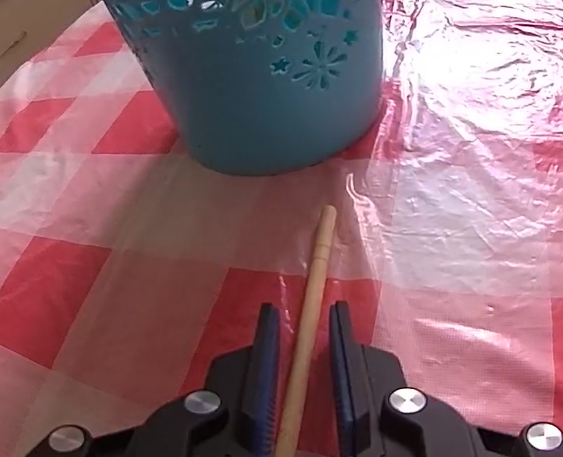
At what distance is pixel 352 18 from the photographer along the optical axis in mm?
139

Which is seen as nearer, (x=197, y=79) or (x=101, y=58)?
(x=197, y=79)

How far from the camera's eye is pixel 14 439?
125 millimetres

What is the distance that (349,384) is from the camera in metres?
0.086

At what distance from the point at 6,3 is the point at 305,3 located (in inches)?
54.13

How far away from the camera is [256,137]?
0.166 metres

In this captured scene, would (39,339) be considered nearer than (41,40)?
Yes

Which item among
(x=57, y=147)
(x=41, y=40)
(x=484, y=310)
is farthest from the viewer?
(x=41, y=40)

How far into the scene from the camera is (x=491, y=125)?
0.172 metres

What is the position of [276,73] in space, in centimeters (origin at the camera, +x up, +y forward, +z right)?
(5.2, 14.2, -0.2)

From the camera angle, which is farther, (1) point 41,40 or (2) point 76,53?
(1) point 41,40

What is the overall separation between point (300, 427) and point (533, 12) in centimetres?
27.2

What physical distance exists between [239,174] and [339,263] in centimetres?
6.4

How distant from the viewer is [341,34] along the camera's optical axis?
0.457ft

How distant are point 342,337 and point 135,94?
0.705 ft

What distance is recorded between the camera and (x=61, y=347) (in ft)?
0.484

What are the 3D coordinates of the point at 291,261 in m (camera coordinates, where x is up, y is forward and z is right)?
(-0.011, 0.152, 0.003)

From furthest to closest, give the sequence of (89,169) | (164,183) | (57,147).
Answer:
(57,147) > (89,169) > (164,183)

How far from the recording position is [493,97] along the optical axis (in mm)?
183

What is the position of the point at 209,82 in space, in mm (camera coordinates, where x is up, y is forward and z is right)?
(50, 145, -25)

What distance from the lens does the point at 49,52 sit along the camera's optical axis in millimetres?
344

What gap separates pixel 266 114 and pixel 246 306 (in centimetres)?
6.8

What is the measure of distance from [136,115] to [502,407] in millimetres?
228
